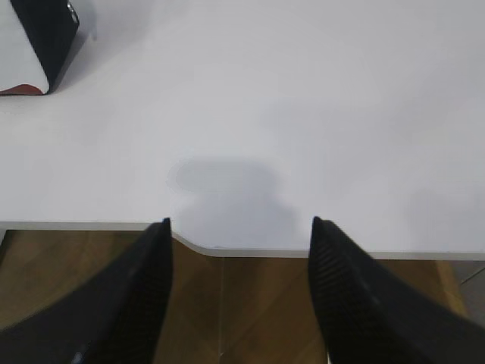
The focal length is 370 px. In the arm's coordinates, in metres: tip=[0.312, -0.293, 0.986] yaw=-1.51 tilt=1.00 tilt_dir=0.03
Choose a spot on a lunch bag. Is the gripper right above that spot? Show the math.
Lunch bag: pixel (38, 38)
Where the gripper would land: (228, 340)
Offset right in the image: about -0.201 m
Offset up in the image: about 0.289 m
Image right, in the arm's axes = (cos(yaw), sin(yaw)) = (cos(-1.51), sin(-1.51)) = (0.061, -0.998)
Image up, in the arm's axes = (-sin(yaw), cos(yaw)) = (0.998, 0.061)
Move = offset right * image right + offset up * image up = -0.201 * (0.061, -0.998) + 0.289 * (0.998, 0.061) = (0.276, 0.218) m
New position = tip + move = (0.312, -0.293) + (0.276, 0.218) = (0.588, -0.075) m
Length of the move = sqrt(0.276^2 + 0.218^2) = 0.352 m
Lined up (within 0.02 m)? 0.352 >= 0.02, so no
